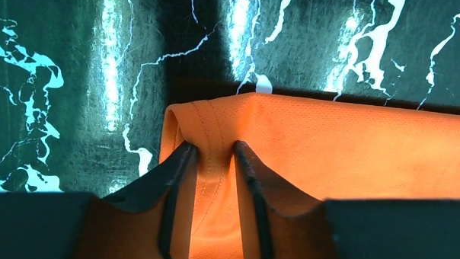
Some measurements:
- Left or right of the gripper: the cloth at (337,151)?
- Right
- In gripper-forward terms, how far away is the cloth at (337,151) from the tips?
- 0.3 inches
